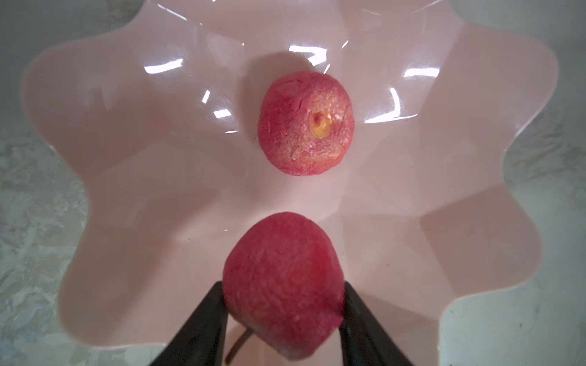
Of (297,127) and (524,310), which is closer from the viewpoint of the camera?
(297,127)

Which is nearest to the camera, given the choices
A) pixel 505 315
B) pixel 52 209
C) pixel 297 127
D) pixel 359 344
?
pixel 359 344

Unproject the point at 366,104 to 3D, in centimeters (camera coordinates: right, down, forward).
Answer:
(6.0, -4.8, 14.5)

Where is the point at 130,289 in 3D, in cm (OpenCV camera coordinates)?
(-7.8, 5.5, 10.7)

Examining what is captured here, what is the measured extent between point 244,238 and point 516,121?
15.7 centimetres

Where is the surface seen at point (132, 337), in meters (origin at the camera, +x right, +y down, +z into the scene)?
(-0.074, 0.074, 0.101)

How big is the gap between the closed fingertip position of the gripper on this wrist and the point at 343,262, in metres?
0.078

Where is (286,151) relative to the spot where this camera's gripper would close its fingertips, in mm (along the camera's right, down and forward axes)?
(3, -63, 15)

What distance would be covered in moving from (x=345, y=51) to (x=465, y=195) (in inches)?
4.58

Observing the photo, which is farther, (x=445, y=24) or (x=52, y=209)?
(x=52, y=209)

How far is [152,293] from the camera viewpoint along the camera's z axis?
0.113 metres

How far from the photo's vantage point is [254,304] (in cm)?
7.6

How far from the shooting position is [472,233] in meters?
0.127

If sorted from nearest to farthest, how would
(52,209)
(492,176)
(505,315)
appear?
(492,176), (52,209), (505,315)

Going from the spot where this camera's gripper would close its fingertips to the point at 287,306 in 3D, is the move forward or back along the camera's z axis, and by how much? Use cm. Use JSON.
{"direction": "back", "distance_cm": 2.0}

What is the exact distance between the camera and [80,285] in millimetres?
94

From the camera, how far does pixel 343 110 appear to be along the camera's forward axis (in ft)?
0.342

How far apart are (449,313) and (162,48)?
0.959ft

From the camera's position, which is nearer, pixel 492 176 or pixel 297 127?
pixel 297 127

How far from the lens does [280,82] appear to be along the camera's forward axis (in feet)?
0.363

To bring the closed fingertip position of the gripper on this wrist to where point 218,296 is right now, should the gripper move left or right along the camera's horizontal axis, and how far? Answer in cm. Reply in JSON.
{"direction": "left", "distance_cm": 2.5}

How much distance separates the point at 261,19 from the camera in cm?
11.8

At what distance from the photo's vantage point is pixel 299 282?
76mm

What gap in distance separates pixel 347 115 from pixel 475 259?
0.115 metres

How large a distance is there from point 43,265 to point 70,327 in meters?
0.106

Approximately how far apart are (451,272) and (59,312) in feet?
0.681

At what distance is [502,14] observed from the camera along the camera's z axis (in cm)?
16.7
